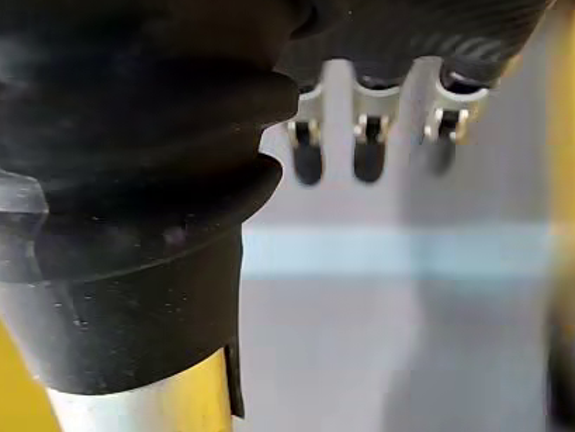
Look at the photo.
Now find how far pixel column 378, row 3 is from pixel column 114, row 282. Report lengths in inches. 2.7 in
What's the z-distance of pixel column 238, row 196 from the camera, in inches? 2.7 in
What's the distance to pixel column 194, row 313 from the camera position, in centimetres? 7.7 cm
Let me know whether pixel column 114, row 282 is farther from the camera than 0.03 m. yes
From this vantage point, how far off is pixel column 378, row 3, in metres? 0.081 m
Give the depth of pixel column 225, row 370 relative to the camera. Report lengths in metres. 0.090 m
